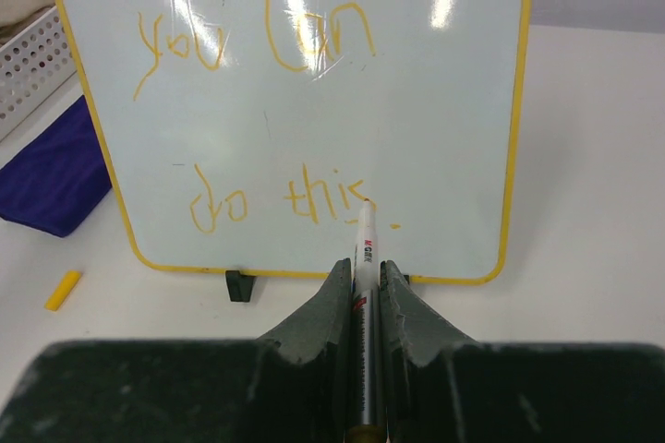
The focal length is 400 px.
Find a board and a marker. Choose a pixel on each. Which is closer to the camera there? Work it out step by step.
Board: pixel (284, 110), depth ≈ 32.4 cm
Marker: pixel (366, 424), depth ≈ 8.0 cm
Depths: 8.0 < 32.4
Answer: marker
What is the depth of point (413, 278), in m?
0.36
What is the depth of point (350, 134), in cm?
31.7
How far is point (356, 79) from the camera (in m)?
0.30
